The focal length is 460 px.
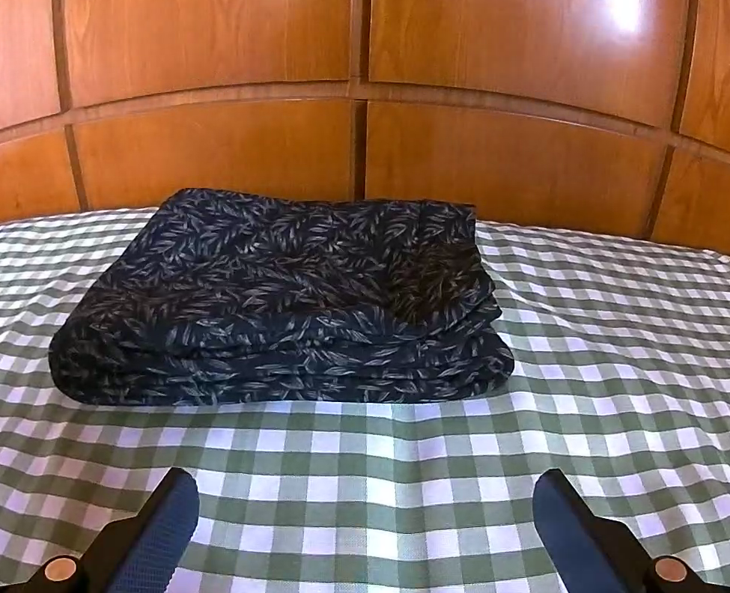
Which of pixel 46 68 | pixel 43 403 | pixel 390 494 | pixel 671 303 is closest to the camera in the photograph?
pixel 390 494

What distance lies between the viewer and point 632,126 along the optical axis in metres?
0.467

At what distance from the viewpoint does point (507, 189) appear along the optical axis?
20.69 inches

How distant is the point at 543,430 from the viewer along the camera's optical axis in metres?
0.237

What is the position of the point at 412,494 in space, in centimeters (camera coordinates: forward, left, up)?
(20.8, -2.3, -9.5)

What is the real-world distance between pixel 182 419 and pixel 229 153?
1.235 ft

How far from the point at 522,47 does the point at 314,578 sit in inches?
20.38

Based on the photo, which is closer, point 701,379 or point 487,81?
point 701,379

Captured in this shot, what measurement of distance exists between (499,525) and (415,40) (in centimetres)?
46.4

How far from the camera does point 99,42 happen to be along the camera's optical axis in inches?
17.40

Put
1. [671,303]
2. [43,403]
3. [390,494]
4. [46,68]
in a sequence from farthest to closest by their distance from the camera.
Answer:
[46,68]
[671,303]
[43,403]
[390,494]

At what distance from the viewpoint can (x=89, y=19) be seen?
1.388 feet

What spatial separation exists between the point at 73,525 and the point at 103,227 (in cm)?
38.2

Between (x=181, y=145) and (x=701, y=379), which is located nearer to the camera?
(x=701, y=379)

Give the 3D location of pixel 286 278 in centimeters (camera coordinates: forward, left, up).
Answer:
(28.8, 4.9, 1.1)

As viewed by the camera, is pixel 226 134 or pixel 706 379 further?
pixel 226 134

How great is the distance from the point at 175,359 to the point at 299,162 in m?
0.352

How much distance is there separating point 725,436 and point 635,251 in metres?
0.271

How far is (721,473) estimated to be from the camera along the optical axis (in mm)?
205

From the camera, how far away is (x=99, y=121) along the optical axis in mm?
498

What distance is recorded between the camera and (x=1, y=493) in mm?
182

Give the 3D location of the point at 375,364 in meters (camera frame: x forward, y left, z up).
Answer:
(0.243, -0.006, -0.036)

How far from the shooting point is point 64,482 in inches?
7.74
